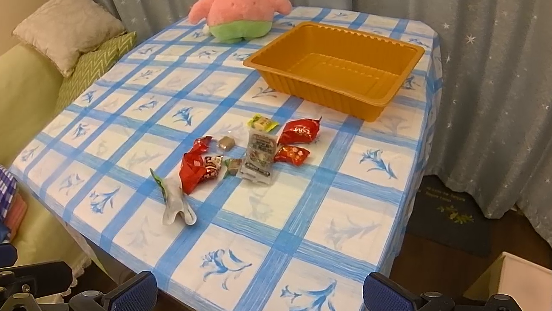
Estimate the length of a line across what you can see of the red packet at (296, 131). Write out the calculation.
Physical span ≈ 5.3 cm
Opposite edges: (282, 131), (318, 131)
Apparent span = 318 - 282 = 36 px
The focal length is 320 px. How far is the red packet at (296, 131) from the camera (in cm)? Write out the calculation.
Depth = focal length · physical span / apparent span = 320 · 5.3 / 36 = 47.1 cm
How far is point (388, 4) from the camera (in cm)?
79.4
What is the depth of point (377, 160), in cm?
42.7
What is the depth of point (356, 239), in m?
0.354
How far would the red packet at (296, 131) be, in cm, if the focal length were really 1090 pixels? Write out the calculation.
Depth = focal length · physical span / apparent span = 1090 · 5.3 / 36 = 160.5 cm
